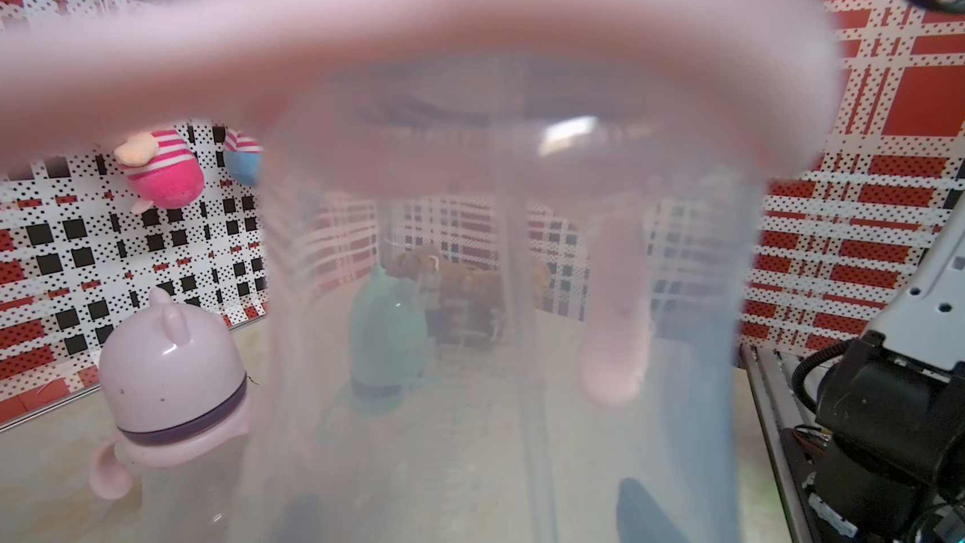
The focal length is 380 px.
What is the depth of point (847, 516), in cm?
30.2
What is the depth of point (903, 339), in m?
0.261
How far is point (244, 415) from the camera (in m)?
0.243
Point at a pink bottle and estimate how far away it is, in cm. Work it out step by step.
Position in the image: (171, 370)
Edges: (117, 327), (186, 461)
Size in the image = sqrt((186 - 117)^2 + (461 - 327)^2) = 151 px
True size: about 8.0 cm
Distance from the camera = focal length * true size / size in the image = 380 * 8.0 / 151 = 20.1 cm
